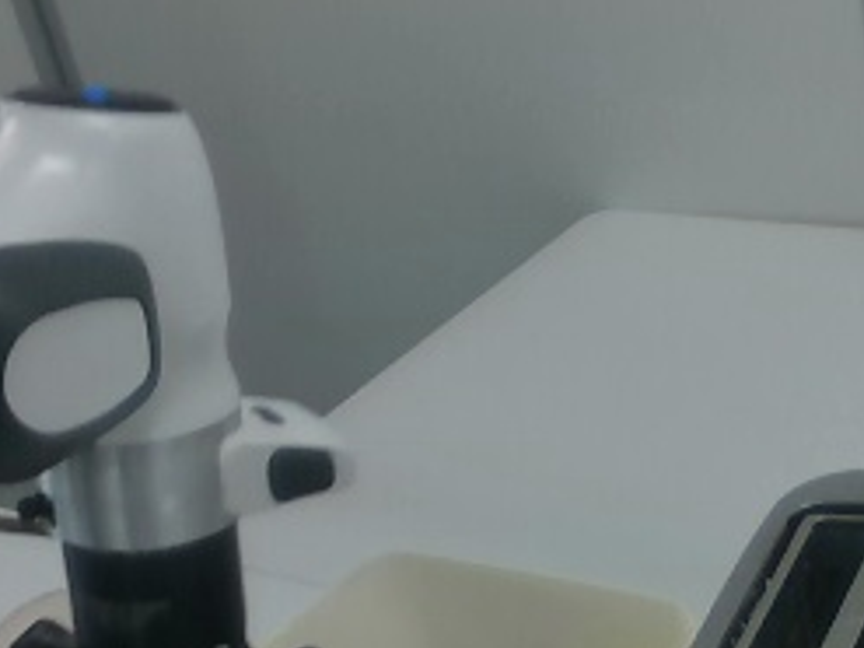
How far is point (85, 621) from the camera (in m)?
0.90
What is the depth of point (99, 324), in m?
0.77
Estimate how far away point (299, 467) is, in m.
0.89
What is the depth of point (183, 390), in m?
0.85
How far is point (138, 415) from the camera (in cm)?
83.8
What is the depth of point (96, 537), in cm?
86.3
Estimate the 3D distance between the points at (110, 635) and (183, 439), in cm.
9.7
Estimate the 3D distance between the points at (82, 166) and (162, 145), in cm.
3.5
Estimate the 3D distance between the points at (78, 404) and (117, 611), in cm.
13.2
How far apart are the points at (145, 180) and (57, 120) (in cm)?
3.8
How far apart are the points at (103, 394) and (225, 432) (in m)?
0.09
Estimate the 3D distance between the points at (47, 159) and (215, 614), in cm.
20.9
